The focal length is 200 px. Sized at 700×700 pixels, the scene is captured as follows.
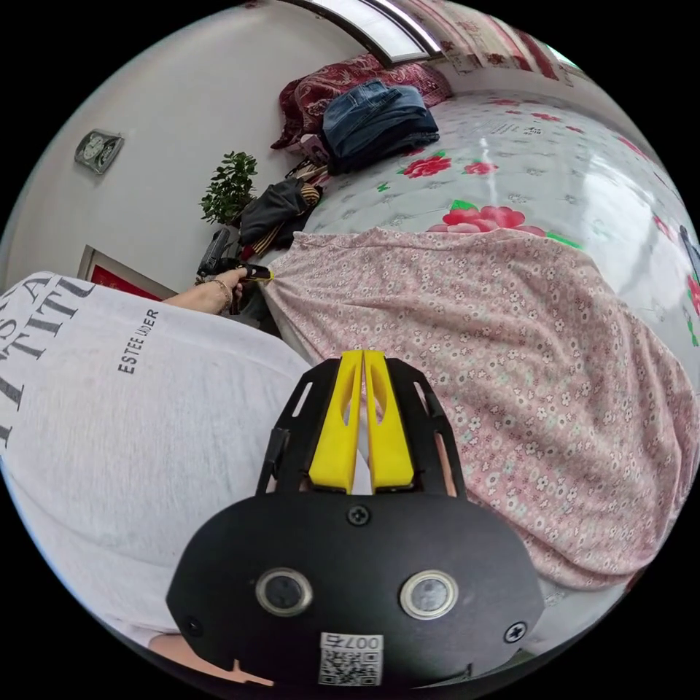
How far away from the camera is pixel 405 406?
0.080 metres

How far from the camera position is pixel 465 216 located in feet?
0.809

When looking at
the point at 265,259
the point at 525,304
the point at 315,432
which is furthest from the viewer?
the point at 265,259

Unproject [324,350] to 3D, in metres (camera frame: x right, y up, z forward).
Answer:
(-0.034, 0.009, 0.291)

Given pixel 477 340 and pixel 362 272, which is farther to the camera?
pixel 362 272

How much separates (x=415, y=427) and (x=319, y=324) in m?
0.263

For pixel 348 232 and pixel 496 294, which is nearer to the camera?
pixel 496 294

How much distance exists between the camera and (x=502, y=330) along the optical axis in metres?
0.160

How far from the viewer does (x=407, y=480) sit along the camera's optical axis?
0.057 meters

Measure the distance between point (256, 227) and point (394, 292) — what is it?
0.601m

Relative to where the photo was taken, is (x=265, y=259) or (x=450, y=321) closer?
(x=450, y=321)

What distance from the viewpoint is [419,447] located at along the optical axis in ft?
0.214

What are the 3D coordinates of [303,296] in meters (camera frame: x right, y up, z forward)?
(-0.083, 0.112, 0.367)

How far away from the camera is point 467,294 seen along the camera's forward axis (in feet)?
0.655

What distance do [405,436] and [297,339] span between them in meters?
0.316

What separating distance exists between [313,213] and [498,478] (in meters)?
0.781

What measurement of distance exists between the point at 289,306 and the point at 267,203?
1.588ft

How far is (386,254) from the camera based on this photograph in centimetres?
29.0

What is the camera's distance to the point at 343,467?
6.2cm

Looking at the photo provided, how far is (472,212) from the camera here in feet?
0.793

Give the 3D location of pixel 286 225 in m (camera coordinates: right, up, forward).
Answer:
(-0.203, 0.433, 0.583)

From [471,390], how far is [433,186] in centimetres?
41.4

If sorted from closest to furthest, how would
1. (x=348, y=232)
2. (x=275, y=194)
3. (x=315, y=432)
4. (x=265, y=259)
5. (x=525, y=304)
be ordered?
(x=315, y=432) < (x=525, y=304) < (x=348, y=232) < (x=275, y=194) < (x=265, y=259)
